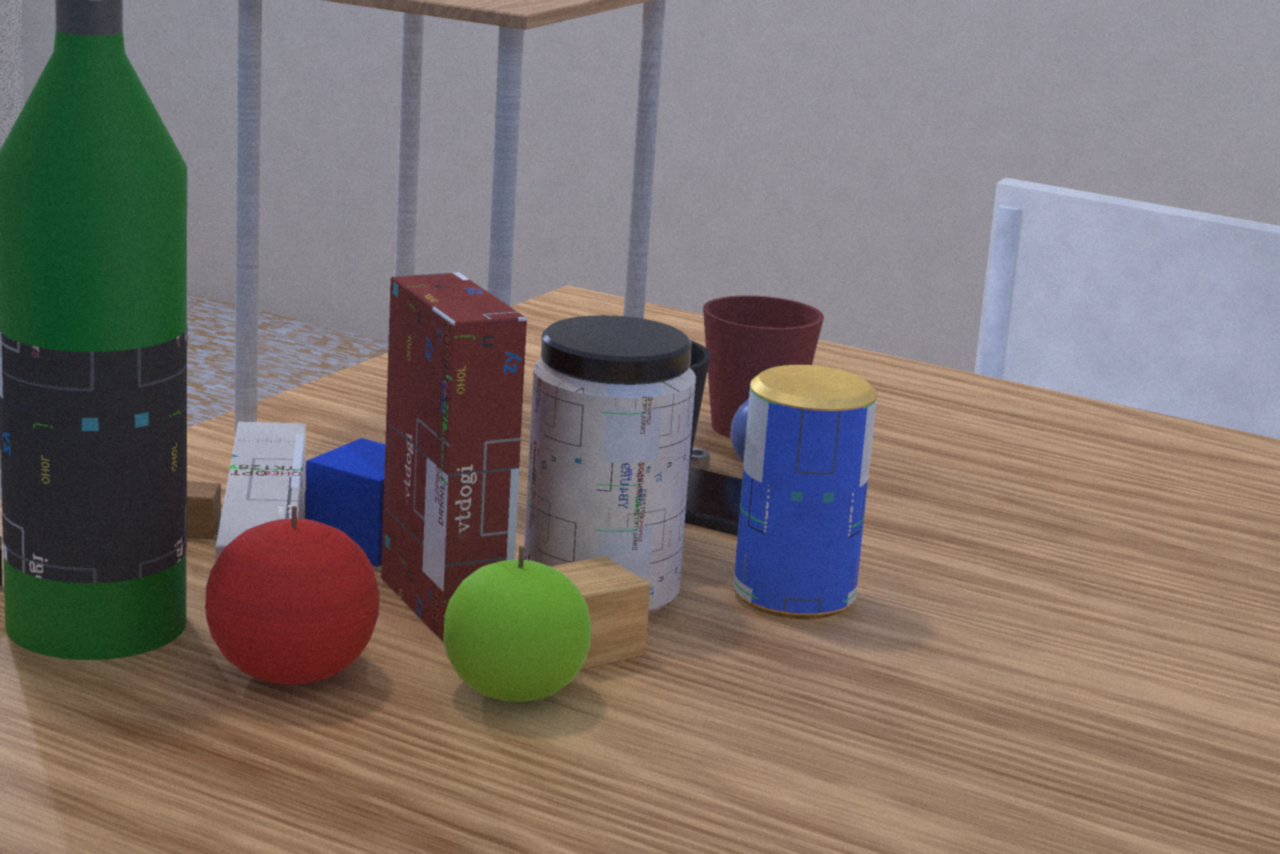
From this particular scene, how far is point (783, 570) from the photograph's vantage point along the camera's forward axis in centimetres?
118.3

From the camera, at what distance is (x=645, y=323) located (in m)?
1.189

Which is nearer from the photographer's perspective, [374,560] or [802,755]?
[802,755]

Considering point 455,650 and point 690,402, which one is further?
point 690,402

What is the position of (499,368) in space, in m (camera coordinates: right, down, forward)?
(-0.068, -0.028, 1.103)

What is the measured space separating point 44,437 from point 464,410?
7.78 inches

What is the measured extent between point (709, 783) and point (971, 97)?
10.304 ft

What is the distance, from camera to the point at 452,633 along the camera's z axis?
3.472 feet

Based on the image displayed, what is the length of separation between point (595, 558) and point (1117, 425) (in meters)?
0.531

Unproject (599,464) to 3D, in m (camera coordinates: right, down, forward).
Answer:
(-0.020, 0.019, 1.143)

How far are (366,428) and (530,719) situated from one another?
1.373 ft

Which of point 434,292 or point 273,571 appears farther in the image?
point 434,292

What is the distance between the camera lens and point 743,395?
4.751ft

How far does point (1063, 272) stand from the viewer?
2673mm

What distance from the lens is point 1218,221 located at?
8.415ft

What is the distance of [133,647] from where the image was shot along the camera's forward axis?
3.601 ft

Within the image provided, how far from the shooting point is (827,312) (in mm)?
4265
